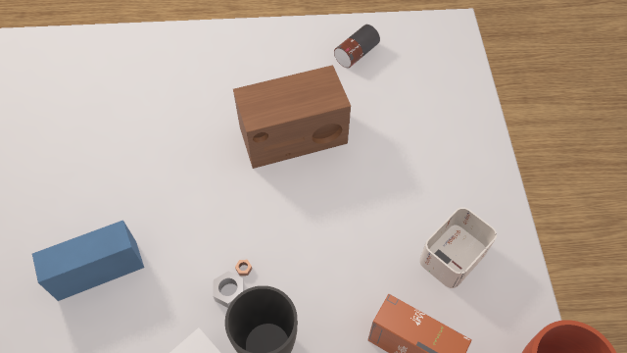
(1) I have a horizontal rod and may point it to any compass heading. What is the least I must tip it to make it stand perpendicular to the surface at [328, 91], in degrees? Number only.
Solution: 90
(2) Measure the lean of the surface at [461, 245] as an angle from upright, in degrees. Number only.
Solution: 90
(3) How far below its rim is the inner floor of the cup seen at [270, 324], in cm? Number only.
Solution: 8
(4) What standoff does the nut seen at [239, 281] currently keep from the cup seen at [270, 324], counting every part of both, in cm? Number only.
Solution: 3
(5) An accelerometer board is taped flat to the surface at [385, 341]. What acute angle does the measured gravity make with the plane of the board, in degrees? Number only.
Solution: 0
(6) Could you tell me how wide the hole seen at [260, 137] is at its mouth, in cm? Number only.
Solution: 2
